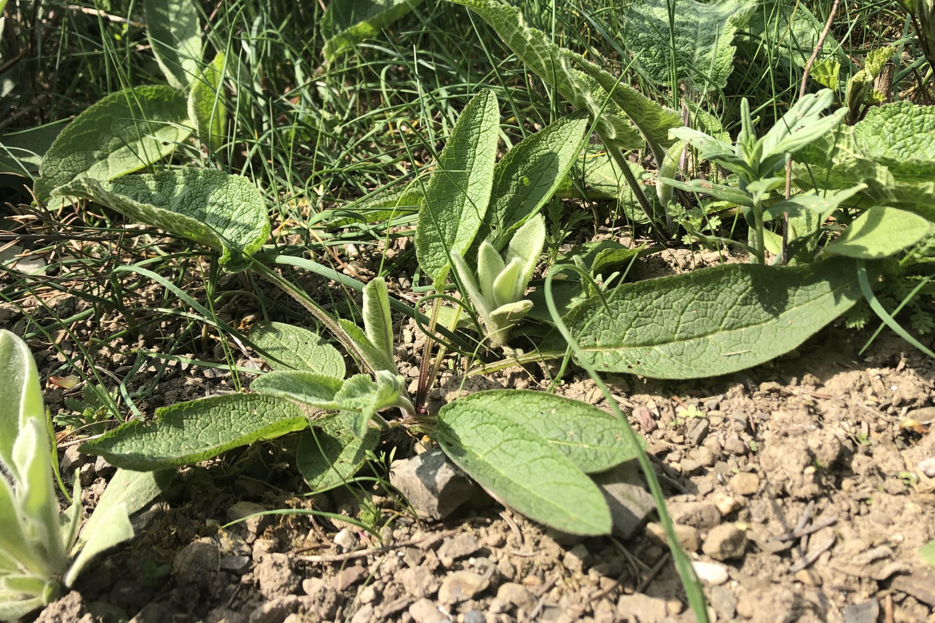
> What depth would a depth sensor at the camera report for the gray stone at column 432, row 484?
47.4 centimeters
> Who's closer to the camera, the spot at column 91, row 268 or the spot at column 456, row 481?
The spot at column 456, row 481
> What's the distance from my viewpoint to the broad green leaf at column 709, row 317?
51.1 centimeters
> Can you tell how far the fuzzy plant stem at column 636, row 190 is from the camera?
58.1 centimeters
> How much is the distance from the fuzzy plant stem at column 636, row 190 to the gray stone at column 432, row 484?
19.6 centimeters
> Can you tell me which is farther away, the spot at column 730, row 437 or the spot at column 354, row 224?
The spot at column 354, row 224
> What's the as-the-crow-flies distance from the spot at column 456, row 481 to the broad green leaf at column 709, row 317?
13.6 centimeters
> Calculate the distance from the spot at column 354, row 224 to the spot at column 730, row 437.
23.2 centimeters
